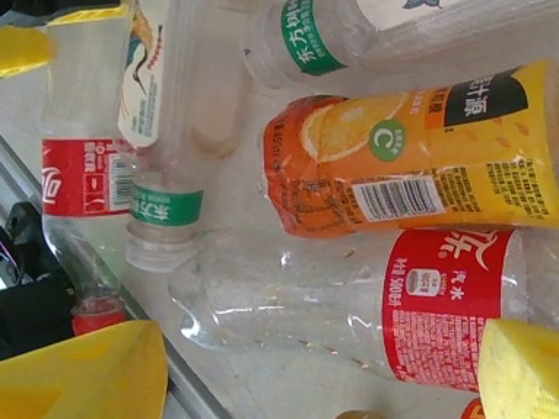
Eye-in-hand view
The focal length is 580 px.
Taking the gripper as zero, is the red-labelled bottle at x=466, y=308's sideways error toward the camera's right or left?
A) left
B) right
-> B
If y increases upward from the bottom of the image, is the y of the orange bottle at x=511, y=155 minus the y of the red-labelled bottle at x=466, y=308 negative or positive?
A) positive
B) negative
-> A
